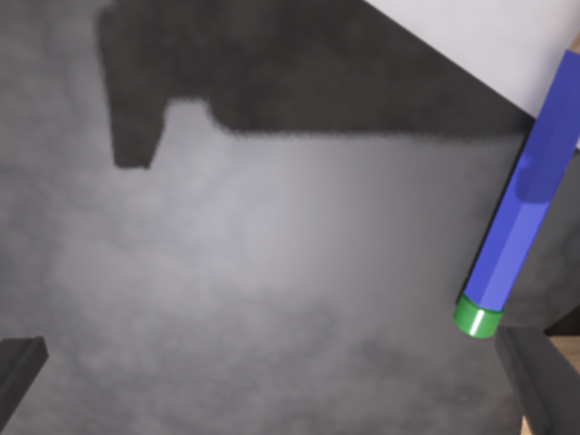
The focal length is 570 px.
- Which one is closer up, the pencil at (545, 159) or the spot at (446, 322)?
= pencil at (545, 159)
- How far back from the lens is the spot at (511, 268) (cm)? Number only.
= 13.2
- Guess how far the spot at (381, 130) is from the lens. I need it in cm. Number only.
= 13.1
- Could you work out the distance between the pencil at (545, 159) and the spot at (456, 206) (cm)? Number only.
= 2.5
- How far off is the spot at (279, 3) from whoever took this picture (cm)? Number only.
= 12.1
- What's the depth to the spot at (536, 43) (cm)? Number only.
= 12.1
